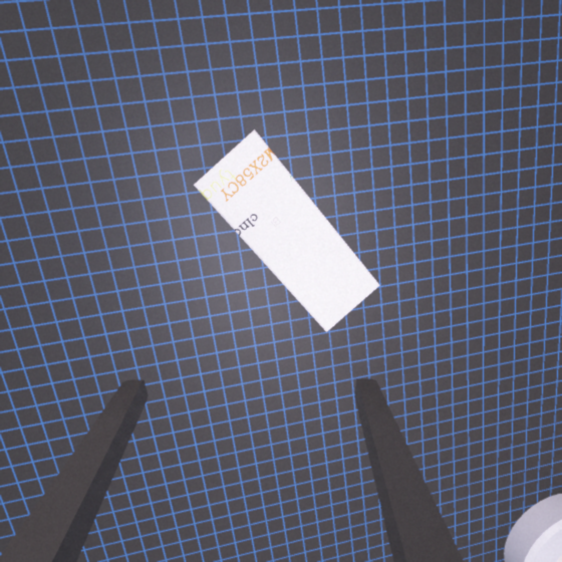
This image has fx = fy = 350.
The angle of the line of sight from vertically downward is 15 degrees.
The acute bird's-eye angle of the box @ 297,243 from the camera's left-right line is 49 degrees.
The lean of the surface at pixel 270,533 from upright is 90 degrees.
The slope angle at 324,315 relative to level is 0 degrees.
